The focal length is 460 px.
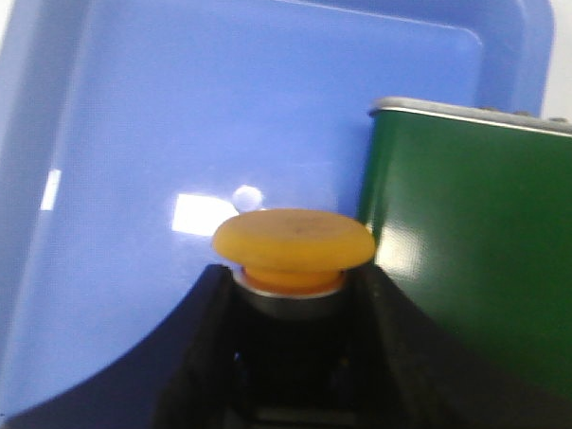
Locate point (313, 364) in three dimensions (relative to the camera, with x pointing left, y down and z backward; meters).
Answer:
(-0.007, 0.036, -0.115)

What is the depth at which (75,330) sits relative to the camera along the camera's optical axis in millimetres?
251

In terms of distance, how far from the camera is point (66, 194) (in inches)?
9.98

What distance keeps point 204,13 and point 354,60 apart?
3.44 inches

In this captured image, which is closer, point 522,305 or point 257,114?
point 522,305

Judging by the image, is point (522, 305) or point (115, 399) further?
point (522, 305)

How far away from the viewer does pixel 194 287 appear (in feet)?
0.36

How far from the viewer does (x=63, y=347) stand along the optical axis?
0.823 feet

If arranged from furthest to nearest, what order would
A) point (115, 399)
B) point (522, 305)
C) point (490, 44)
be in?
point (490, 44), point (522, 305), point (115, 399)

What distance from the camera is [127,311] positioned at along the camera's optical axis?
25.0 centimetres

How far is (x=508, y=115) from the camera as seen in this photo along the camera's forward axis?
0.587ft

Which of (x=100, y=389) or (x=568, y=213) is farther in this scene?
(x=568, y=213)

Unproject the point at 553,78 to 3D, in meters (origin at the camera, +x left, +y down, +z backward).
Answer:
(-0.144, -0.073, -0.247)

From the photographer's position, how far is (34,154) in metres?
0.24

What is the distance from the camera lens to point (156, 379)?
0.07 metres

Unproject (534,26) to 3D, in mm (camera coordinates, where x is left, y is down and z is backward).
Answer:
(-119, -90, -218)

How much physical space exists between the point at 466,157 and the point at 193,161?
0.14m

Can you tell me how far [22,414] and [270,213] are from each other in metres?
0.09

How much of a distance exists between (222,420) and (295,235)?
0.05 meters

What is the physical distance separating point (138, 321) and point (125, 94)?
123 millimetres

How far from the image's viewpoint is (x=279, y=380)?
11.5 cm

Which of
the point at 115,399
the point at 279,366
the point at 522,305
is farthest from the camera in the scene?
the point at 522,305

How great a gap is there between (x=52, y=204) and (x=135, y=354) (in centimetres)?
20.2
